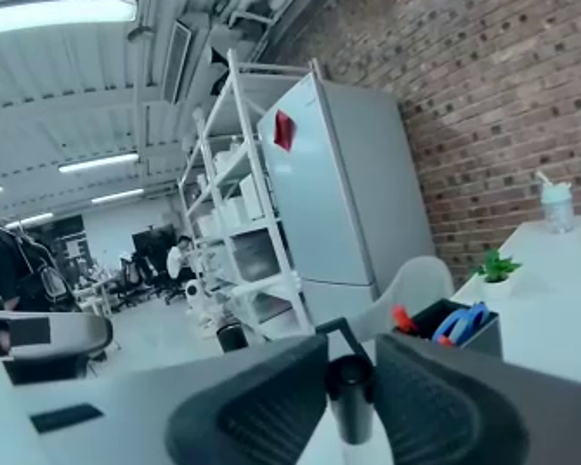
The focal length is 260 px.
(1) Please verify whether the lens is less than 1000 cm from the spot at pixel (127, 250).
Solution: yes
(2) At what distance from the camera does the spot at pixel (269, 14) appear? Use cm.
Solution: Close to 170.3 cm.
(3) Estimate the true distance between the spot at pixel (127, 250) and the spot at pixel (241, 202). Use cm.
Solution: About 427.8 cm.
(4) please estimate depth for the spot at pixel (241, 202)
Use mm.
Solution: It's roughly 1927 mm from the lens.
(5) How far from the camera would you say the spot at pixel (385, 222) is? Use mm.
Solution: Maybe 1033 mm.
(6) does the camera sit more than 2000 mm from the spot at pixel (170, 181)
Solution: yes
